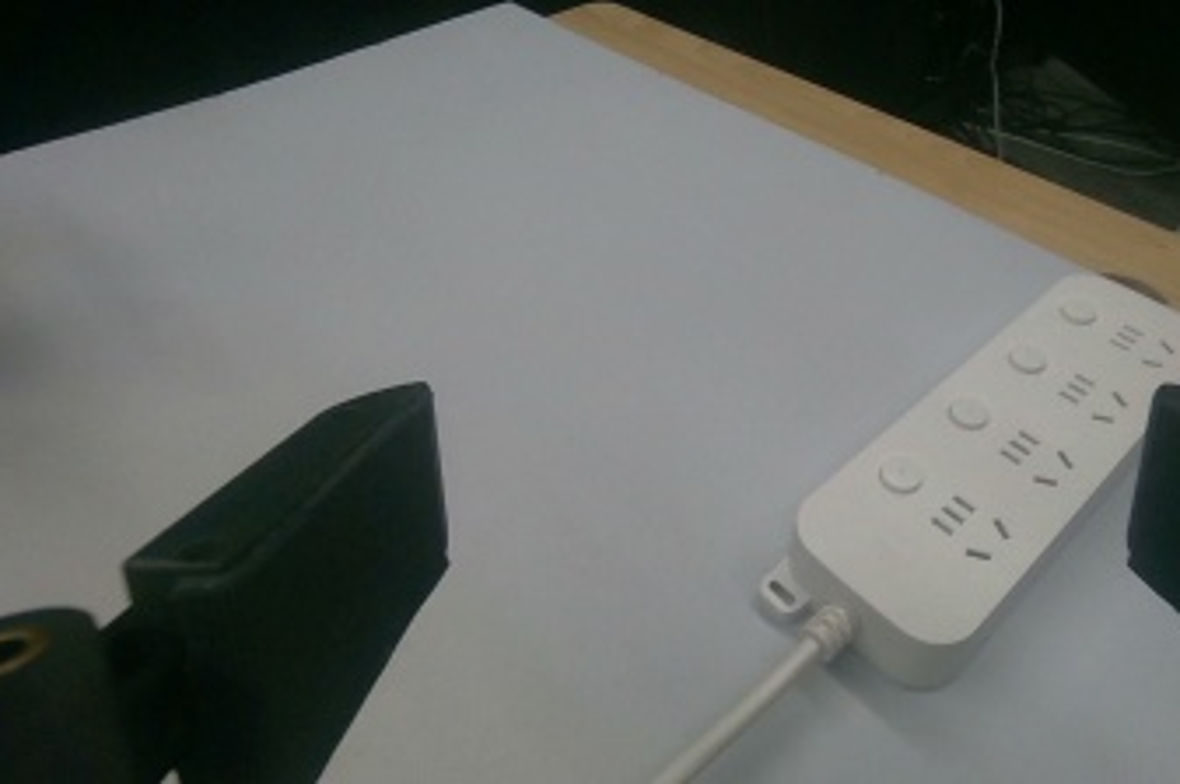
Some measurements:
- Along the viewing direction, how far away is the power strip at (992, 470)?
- 26.6 cm
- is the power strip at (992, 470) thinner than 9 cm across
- Yep
